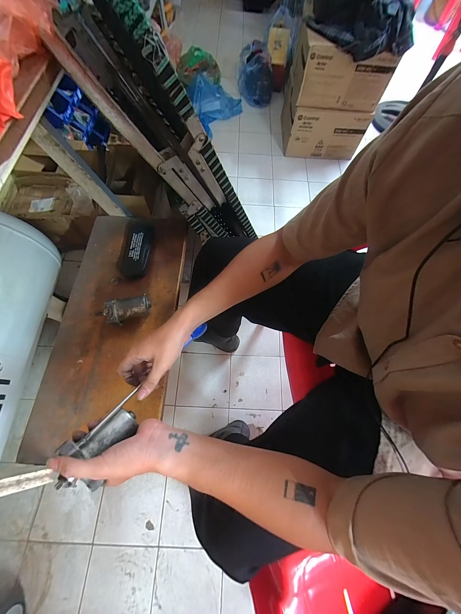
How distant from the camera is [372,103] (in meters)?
1.04

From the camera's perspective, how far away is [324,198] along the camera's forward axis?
0.32m

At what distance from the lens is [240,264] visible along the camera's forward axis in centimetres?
40.4

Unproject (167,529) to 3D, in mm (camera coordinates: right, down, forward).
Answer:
(-197, 695, 730)

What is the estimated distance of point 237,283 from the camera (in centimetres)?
40.3

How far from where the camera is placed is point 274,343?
3.097 feet

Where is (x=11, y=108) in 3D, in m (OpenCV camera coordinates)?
(-0.239, -0.217, 0.256)

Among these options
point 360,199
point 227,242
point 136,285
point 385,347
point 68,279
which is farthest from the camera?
point 68,279

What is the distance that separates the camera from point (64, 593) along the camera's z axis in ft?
2.15

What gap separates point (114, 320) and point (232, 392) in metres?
0.54

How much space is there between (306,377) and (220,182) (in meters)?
0.49

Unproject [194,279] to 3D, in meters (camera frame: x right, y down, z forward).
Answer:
(-0.085, -0.065, 0.559)

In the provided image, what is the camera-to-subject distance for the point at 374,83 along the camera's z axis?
38.12 inches

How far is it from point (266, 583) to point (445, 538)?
14.49 inches

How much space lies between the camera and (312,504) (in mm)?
279

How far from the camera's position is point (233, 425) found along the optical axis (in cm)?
77.5

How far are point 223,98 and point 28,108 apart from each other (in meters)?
1.51

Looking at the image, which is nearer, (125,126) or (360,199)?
(360,199)

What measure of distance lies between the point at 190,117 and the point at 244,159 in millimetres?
1116

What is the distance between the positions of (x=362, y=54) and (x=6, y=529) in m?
2.00

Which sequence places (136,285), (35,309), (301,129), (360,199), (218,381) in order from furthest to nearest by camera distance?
(301,129)
(218,381)
(35,309)
(136,285)
(360,199)

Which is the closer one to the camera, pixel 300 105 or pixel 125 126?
pixel 125 126
